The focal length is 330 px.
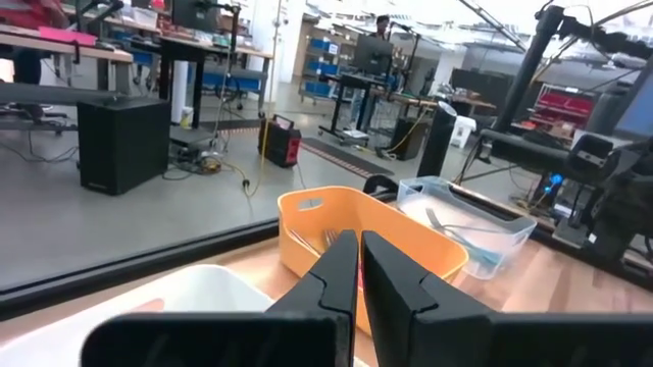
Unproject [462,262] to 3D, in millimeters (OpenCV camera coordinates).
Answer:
(143, 81, 352)

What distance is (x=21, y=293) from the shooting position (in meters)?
0.267

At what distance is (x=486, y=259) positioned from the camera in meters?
0.523

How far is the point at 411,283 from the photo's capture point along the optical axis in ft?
0.226

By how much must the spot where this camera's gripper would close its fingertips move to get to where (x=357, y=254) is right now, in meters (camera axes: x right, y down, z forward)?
(-0.003, -0.001, -0.024)

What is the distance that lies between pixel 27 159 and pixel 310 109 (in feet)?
13.628

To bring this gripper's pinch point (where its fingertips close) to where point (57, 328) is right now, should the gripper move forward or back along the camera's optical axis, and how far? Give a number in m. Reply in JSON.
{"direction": "forward", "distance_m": 0.069}

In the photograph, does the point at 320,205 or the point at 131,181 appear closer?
the point at 320,205

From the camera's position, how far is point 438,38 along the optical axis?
518.9cm

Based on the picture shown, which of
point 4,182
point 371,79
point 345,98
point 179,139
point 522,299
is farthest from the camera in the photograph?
point 345,98

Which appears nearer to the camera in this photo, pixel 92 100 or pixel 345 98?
pixel 92 100

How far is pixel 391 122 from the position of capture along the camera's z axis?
5.355 meters

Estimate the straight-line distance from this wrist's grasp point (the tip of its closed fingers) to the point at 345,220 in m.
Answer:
0.366

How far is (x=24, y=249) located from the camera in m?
1.514

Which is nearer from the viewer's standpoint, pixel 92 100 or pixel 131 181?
pixel 92 100

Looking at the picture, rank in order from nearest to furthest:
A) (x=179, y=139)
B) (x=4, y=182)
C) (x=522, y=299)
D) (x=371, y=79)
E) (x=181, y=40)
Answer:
(x=522, y=299) → (x=4, y=182) → (x=181, y=40) → (x=179, y=139) → (x=371, y=79)

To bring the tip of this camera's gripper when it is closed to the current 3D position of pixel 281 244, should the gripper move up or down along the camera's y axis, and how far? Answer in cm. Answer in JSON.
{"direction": "down", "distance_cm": 4.8}

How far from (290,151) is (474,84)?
3654 mm

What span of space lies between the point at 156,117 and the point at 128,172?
446 millimetres

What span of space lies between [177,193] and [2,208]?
89.1cm

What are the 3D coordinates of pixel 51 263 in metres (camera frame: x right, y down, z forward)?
(-1.251, 0.347, 1.470)

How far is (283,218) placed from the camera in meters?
0.377

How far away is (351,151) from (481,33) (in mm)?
2884

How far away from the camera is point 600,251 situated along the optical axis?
23.41 inches

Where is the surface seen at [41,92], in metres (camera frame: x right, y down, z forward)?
(-1.781, -0.584, 2.019)

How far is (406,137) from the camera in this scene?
447.9 centimetres

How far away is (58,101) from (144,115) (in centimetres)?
48.7
